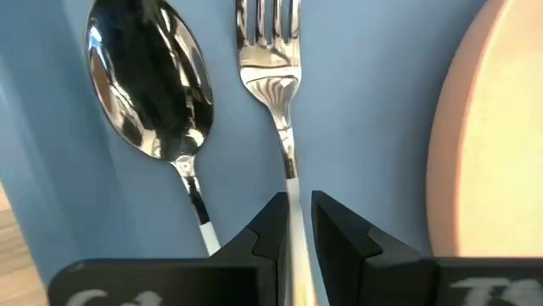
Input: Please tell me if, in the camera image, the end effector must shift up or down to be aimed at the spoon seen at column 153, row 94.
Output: up
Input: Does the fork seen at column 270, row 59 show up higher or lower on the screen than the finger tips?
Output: higher
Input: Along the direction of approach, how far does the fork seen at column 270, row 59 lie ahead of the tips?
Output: 1.4 cm
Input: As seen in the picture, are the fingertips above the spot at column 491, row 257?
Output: yes
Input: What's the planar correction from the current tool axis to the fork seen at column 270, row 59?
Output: left by 1.2 cm and up by 5.4 cm
